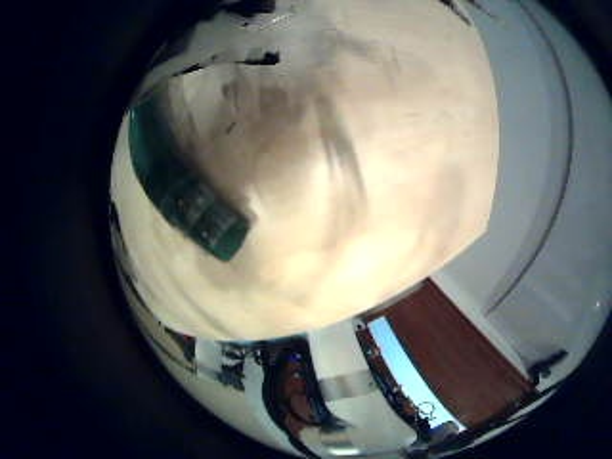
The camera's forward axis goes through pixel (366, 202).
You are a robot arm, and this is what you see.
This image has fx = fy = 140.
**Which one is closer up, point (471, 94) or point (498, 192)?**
Point (471, 94)

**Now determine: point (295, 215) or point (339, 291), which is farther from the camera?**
Point (339, 291)

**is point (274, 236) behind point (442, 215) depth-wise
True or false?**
False

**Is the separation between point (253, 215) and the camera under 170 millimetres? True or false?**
True

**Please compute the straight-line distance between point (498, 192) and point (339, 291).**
772 millimetres

